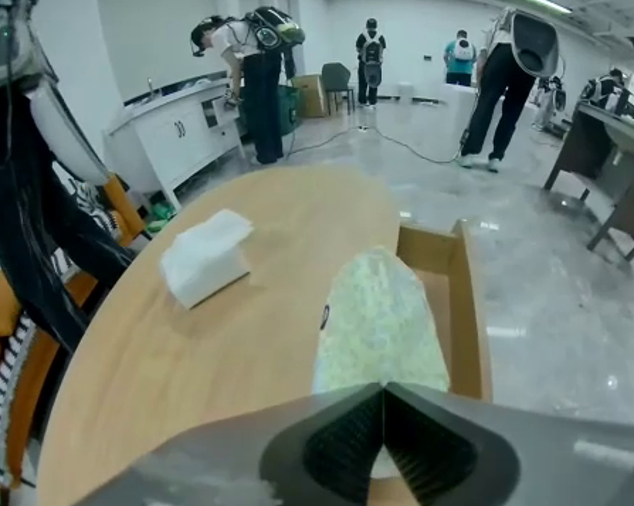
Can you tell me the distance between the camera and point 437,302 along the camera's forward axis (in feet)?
1.062

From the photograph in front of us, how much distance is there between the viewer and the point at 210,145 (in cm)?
176.5

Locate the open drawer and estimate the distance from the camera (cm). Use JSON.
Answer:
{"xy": [465, 311], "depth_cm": 24.5}

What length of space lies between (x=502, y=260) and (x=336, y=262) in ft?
2.873

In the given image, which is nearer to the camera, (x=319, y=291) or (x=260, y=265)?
(x=319, y=291)

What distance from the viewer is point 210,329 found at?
24.9 cm

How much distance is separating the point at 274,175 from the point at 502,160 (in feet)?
6.743

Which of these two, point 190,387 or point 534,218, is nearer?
point 190,387

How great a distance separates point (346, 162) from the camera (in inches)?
63.81

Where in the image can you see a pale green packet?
(377, 325)

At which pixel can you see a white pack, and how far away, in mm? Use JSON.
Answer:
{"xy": [207, 257], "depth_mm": 252}

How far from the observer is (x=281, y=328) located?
0.231m

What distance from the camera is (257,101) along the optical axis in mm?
1505

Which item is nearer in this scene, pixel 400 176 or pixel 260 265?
pixel 260 265

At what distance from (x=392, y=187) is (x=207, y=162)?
1.533m

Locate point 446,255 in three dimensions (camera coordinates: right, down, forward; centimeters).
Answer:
(24.0, 0.2, 35.4)

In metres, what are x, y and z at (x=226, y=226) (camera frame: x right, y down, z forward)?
(-0.111, -0.033, 0.266)

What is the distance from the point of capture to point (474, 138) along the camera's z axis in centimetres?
115.3

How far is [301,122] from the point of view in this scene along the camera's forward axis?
295.1cm

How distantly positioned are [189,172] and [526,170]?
2815mm
